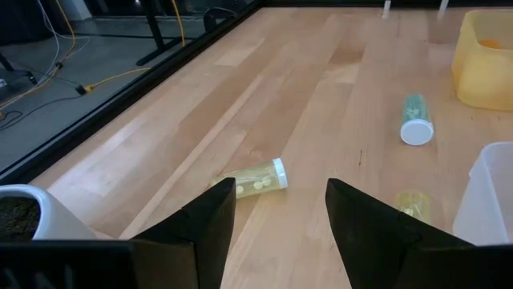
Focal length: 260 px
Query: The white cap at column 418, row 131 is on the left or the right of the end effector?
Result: Right!
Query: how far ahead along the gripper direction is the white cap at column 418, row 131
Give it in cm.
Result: Something like 14.5 centimetres.
